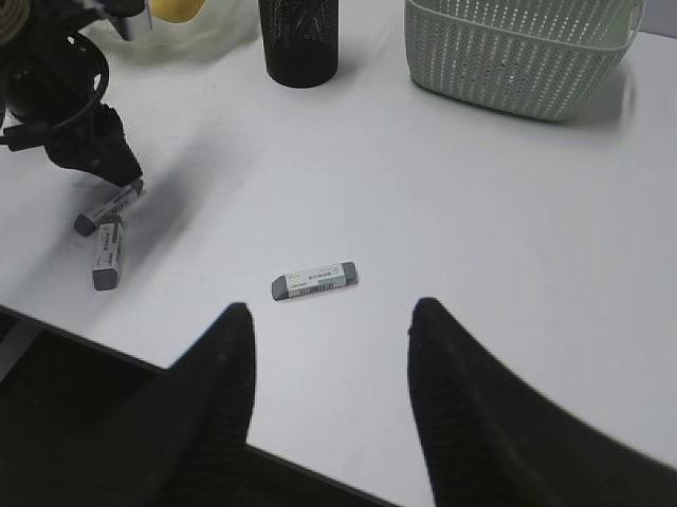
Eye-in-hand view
Prompt: Please tell me the depth of the plate @ (201, 36) as seen from the camera. Use a full sentence.
Response: Relative to the camera, the plate @ (201, 36) sits at a depth of 54.3 cm.

Prompt: Need to know the nearer one: the spot at pixel (269, 68) or the spot at pixel (538, 74). Use a full sentence.
Response: The nearer to the camera, of the spot at pixel (269, 68) and the spot at pixel (538, 74), is the spot at pixel (538, 74).

Prompt: Work out whether the spot at pixel (507, 410) or the spot at pixel (341, 311) is the more distant one. Use a full sentence.
Response: Seen from the camera, of the spot at pixel (507, 410) and the spot at pixel (341, 311) the further one is the spot at pixel (341, 311).

Prompt: Tell me the distance between the plate @ (201, 36) and the spot at pixel (147, 292). Use a full sentence.
Response: Measured point to point, the plate @ (201, 36) and the spot at pixel (147, 292) are 29.5 cm apart.

Prompt: Let me know the depth of the spot at pixel (147, 292). Use a full sentence.
Response: Measured from the camera, the spot at pixel (147, 292) is 38.2 cm away.

